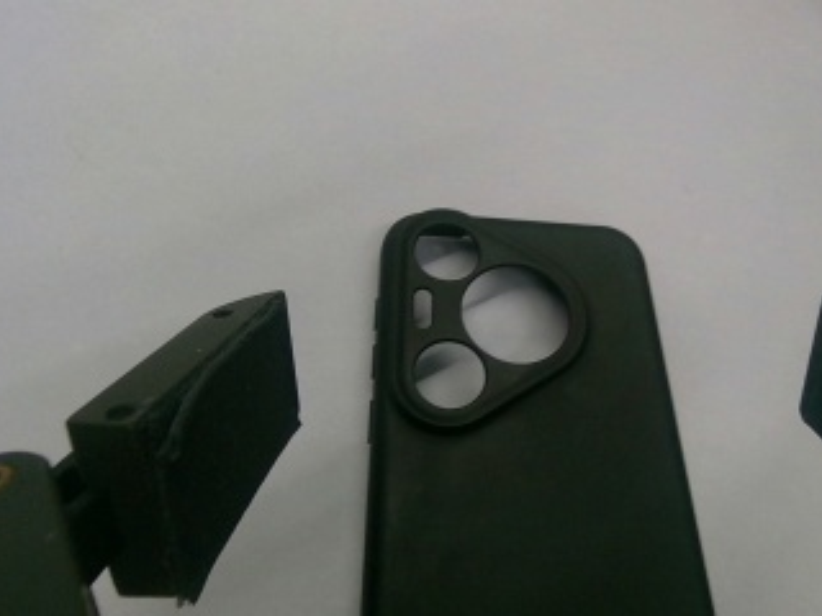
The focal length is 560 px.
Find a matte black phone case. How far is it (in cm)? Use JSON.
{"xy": [530, 519], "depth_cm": 12.4}
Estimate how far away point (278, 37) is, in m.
0.200
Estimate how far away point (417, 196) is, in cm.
17.6
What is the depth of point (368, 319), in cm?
15.3
